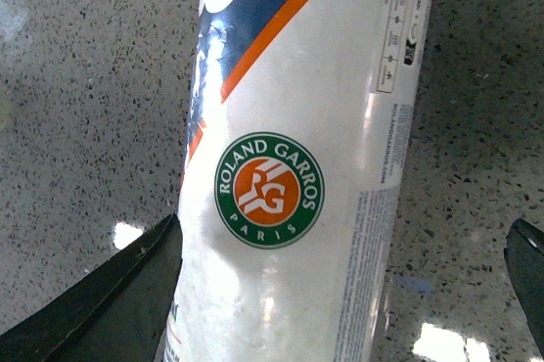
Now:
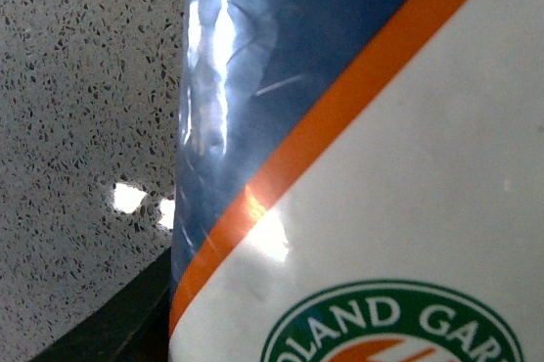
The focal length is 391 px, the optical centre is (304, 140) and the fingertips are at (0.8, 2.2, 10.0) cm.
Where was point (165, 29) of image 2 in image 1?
[191, 56]
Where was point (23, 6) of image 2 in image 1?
[87, 44]
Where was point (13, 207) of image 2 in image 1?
[68, 196]
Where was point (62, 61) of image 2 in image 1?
[114, 82]
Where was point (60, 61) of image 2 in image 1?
[112, 82]
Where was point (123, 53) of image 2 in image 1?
[160, 74]
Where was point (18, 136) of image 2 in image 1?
[76, 139]
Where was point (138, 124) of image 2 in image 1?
[170, 124]
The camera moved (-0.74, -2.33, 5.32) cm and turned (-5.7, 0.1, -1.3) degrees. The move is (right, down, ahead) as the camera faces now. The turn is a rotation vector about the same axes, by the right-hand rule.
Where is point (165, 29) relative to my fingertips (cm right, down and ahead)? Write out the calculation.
In image 1: (191, 56)
Lens distortion: small
With the camera's turn undone = (191, 56) rotated by (5.7, -0.1, 1.3) degrees = (190, 12)
Parallax in x = 190 − 165 = 25 px
Pixels from centre = 190 − 304 = -114 px
Depth = (focal length × move right − pixels from centre × move ahead) / parallax = (391 × (-0.74) − (-114) × 5.32) / 25 = (-289.34 − (-606.48)) / 25 = 317.14 / 25 = 12.7 cm
Right of the camera = (x − centre x) × depth / focal length = (165 − 304) × 12.7 / 391 = -4.5 cm
Down from the camera = (y − centre y) × depth / focal length = (29 − 140) × 12.7 / 391 = -3.6 cm
From the fingertips = (right, down, depth) − fingertips = (-4.5, -3.6, 12.7) − (0.8, 2.2, 10.0) = (-5.3, -5.8, 2.7) cm
Between the fingers? no
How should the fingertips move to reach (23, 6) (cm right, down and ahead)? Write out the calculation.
In image 1: (87, 44)
Lens distortion: small
With the camera's turn undone = (87, 44) rotated by (5.7, -0.1, 1.3) degrees = (82, -4)
Parallax in x = 82 − 23 = 59 px
Pixels from centre = 82 − 304 = -222 px
Depth = (focal length × move right − pixels from centre × move ahead) / parallax = (391 × (-0.74) − (-222) × 5.32) / 59 = (-289.34 − (-1181.04)) / 59 = 891.7 / 59 = 15.1 cm
Right of the camera ≈ -11.0 cm
Down from the camera ≈ -5.3 cm
From the fingertips = (right, down, depth) − fingertips = (-11.0, -5.3, 15.1) − (0.8, 2.2, 10.0) = (-11.8, -7.5, 5.1) cm
Between the fingers? no
